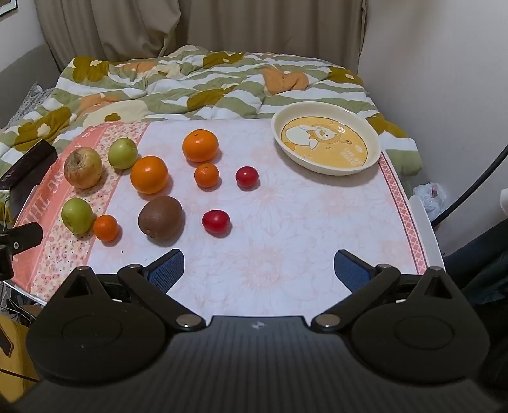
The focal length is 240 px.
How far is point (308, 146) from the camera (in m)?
0.402
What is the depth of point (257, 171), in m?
0.341
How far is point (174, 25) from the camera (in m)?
1.033
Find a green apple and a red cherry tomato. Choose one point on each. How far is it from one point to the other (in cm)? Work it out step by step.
Green apple: pixel (78, 217), depth ~ 26.1 cm
Red cherry tomato: pixel (216, 221), depth ~ 28.6 cm
Difference in the image plane ~ 19.8 cm
Depth difference = 28.6 - 26.1 = 2.5 cm
Straight-line distance = sqrt(difference in the image plane**2 + depth difference**2) = sqrt(19.8**2 + 2.5**2) = 20.0 cm
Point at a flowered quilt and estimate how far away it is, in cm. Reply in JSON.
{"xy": [193, 82], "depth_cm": 94.4}
